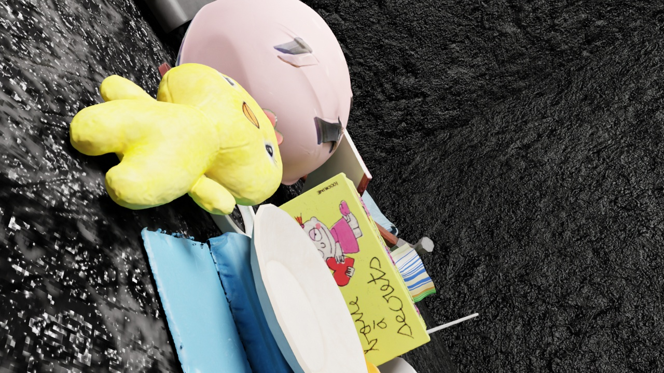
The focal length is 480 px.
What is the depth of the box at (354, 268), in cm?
58.8
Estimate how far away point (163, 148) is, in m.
0.333
